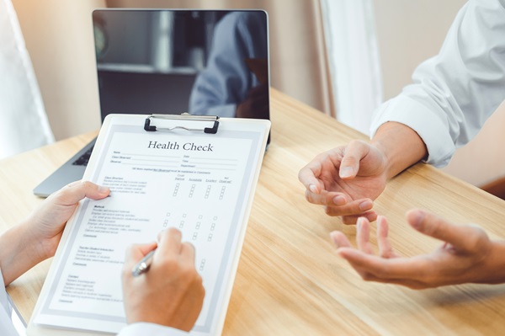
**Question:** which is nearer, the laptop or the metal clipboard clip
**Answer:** The metal clipboard clip.

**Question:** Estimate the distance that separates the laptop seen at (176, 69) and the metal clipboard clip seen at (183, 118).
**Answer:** ~21 centimetres.

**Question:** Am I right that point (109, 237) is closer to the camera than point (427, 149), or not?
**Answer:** Yes.

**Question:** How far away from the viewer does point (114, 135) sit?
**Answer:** ~100 centimetres.

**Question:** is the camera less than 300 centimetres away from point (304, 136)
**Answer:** Yes.

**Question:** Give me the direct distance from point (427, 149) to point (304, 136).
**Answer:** ~19 centimetres.

